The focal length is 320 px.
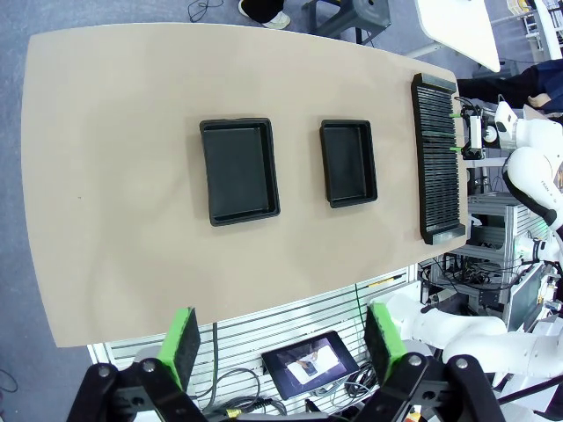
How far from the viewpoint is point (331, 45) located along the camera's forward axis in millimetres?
672

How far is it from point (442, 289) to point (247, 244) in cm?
203.3

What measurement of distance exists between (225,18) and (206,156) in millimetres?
1253

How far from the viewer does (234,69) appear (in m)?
0.578

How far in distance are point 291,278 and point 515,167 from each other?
1.853 ft

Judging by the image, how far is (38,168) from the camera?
432 mm

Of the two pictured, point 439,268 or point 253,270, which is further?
point 439,268

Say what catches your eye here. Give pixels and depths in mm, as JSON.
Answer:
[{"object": "long ribbed rack", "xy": [439, 158], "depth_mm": 838}, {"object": "larger-looking tray", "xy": [238, 171], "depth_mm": 601}]

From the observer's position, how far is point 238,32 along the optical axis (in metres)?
0.573

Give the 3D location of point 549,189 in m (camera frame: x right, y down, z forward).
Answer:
(0.592, -0.057, 0.522)

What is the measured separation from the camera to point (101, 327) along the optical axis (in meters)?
0.503

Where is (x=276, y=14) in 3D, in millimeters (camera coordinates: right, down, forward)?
(-29, -1042, 1422)

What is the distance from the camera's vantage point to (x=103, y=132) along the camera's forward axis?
0.482m

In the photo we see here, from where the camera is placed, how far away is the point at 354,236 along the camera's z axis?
0.742 m

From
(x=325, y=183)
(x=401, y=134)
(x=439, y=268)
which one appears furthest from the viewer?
(x=439, y=268)

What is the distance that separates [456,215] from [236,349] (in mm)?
763

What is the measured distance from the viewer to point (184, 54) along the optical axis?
53.0 cm

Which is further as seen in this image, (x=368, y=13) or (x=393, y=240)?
(x=368, y=13)
